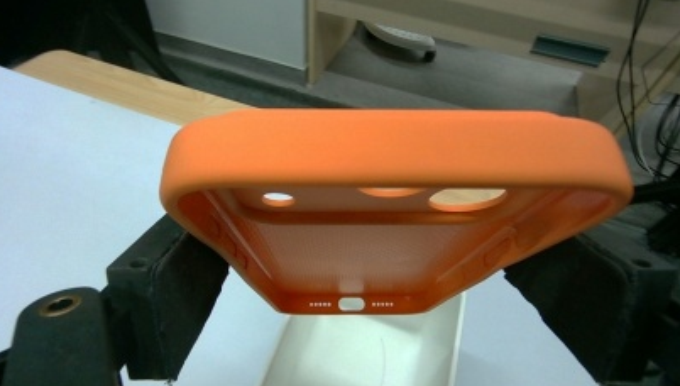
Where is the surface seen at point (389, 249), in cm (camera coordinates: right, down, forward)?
(1.3, 1.5, 9.5)

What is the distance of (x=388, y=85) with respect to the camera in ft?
5.332

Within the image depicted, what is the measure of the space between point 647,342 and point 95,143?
0.498 meters

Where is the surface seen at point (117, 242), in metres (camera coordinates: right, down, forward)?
(-0.208, 0.047, 0.337)

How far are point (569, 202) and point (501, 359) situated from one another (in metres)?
0.276

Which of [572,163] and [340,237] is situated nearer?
[572,163]

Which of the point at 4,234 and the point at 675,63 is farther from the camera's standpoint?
the point at 675,63

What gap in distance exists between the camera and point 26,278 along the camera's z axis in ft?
1.011

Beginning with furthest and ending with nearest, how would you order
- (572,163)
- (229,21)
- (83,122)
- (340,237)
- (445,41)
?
(445,41) > (229,21) > (83,122) > (340,237) > (572,163)

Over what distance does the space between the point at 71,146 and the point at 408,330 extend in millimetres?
417

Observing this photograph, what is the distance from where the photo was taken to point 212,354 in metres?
0.280

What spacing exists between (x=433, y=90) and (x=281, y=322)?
150.7 cm

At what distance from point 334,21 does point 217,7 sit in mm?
487

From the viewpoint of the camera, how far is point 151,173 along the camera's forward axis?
39.6 centimetres

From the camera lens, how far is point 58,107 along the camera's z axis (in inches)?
18.01

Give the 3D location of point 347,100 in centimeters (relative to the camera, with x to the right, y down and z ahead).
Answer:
(3.2, -38.6, 153.7)

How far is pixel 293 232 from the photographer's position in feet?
0.271

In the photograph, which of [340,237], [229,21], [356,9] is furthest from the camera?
[229,21]

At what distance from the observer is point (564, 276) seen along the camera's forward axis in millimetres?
79

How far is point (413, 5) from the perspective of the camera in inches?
48.37

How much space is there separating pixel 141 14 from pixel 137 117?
4.031 ft

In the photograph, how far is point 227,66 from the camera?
5.445 ft

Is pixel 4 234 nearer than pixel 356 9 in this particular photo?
Yes
